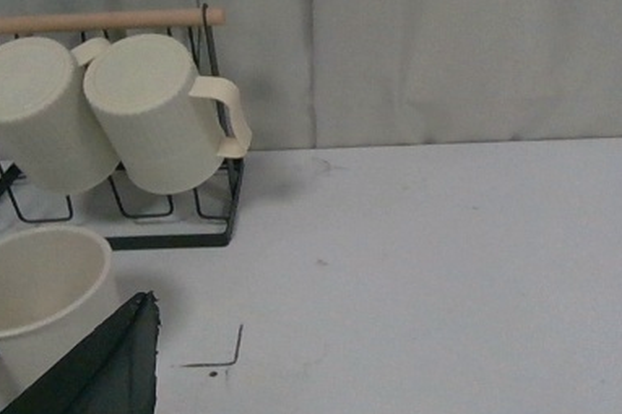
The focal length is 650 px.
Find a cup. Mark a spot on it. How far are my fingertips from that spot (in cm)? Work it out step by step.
Where the fingertips would meet: pixel (394, 295), depth ~ 10.0 cm
Cup: pixel (153, 103), depth ~ 42.4 cm
Forward = object depth - fingertip depth = 42.4 - 10.0 = 32.4 cm
Right of the fingertips ~ -13.2 cm
Down from the fingertips ~ -5.4 cm
Straight-line distance = sqrt(forward**2 + right**2 + down**2) = sqrt(32.4**2 + (-13.2)**2 + (-5.4)**2) = 35.4 cm
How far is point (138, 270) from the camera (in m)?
0.505
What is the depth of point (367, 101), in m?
0.617
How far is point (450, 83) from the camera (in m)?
0.606
